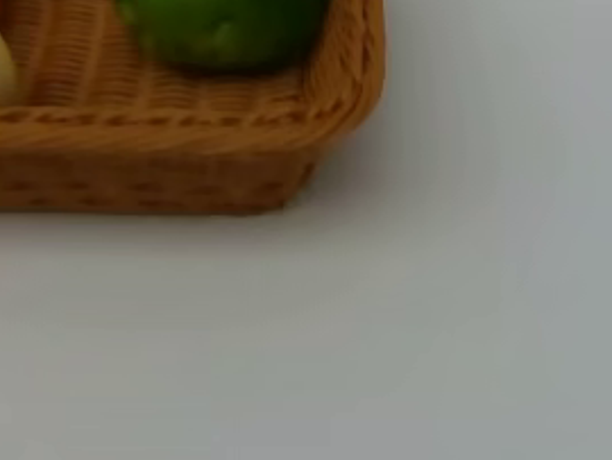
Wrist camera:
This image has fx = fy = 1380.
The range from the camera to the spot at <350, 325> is 50.6 cm.
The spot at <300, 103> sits 58.6 cm from the camera.
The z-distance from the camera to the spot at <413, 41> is 63.0 cm.
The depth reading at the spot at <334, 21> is 57.1 cm.
